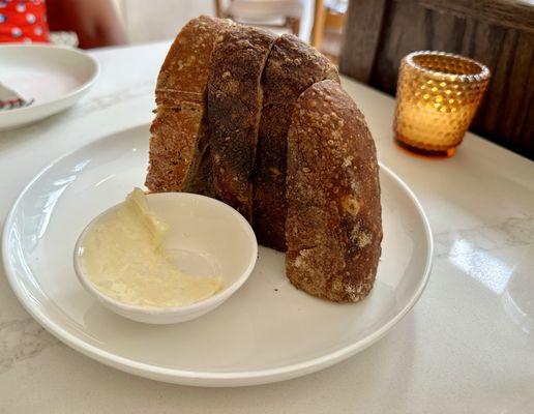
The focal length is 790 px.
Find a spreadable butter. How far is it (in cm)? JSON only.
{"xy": [139, 260], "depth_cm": 36.9}
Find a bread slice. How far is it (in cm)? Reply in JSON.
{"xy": [331, 197], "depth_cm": 35.8}
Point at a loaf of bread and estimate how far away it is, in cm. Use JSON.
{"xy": [272, 149], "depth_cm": 38.7}
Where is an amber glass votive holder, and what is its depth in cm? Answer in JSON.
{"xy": [437, 100], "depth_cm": 49.7}
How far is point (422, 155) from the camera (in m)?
0.53
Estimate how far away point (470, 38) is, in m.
0.54
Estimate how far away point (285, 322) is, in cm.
36.1
